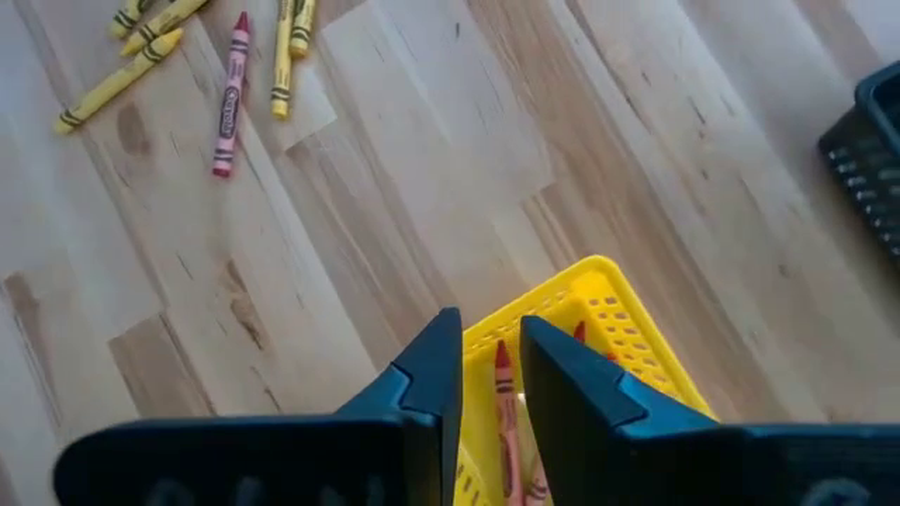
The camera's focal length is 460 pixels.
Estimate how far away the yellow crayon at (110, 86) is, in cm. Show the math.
True size ~ 9.5 cm
Endpoints: (56, 130), (181, 31)
Apparent size = sqrt((181 - 56)**2 + (130 - 31)**2) = 159 px
Distance = focal length * true size / apparent size = 460 * 9.5 / 159 = 27.5 cm
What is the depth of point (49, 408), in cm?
25.7
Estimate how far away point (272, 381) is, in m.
0.241
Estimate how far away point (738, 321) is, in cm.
21.4
